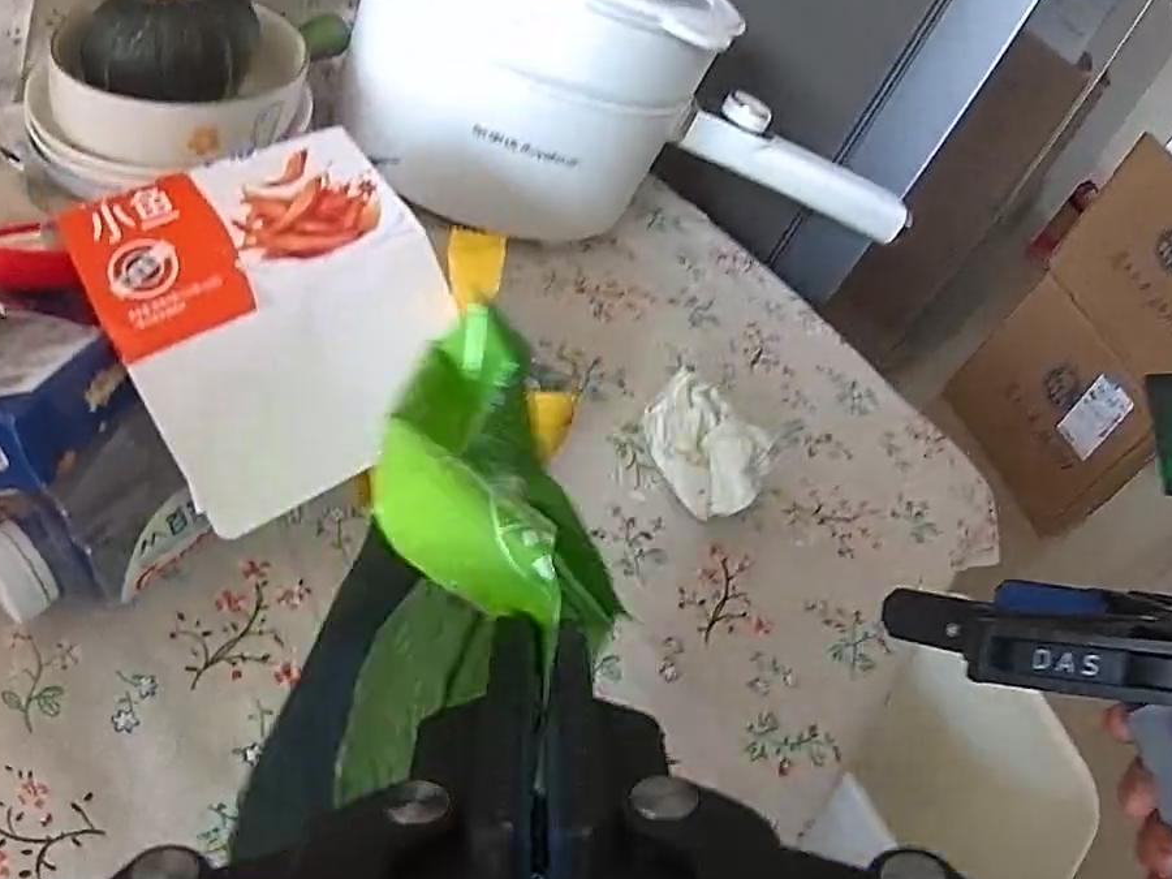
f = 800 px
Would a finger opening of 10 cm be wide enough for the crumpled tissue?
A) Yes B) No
A
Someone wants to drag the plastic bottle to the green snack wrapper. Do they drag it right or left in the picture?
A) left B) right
B
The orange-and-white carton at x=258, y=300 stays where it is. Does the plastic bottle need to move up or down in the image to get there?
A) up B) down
A
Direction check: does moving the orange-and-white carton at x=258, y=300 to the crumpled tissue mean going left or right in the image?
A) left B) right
B
